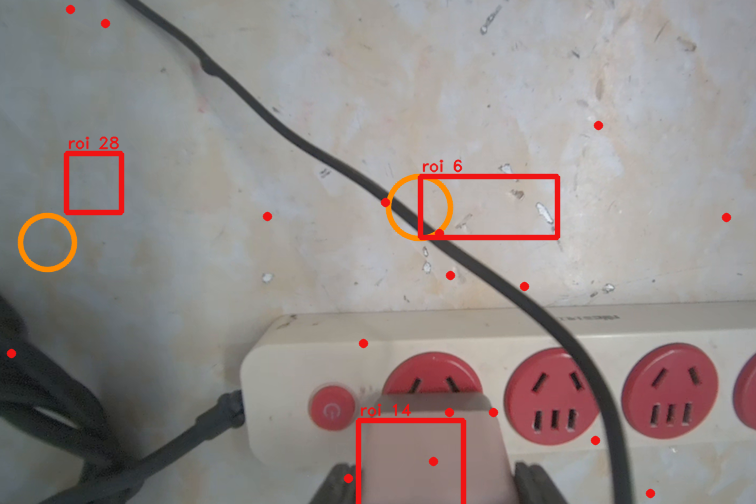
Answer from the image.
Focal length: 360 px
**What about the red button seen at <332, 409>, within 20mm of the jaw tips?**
no

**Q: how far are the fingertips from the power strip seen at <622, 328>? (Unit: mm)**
~84mm

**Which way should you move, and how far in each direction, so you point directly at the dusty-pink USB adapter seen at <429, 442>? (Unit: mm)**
right 1mm; up 12mm

